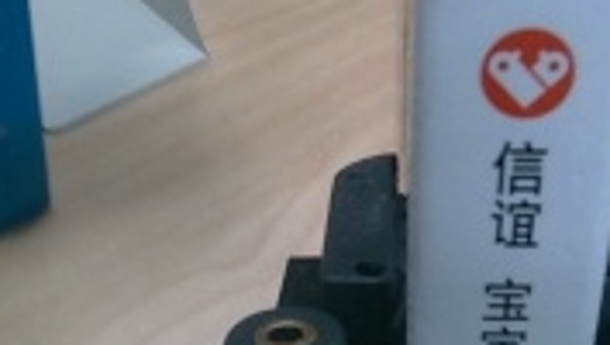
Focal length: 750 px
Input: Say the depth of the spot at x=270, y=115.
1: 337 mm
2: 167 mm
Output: 1: 337 mm
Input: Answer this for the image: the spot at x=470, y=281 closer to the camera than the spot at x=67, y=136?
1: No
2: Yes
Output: 2: Yes
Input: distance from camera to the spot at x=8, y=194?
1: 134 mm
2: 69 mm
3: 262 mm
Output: 3: 262 mm
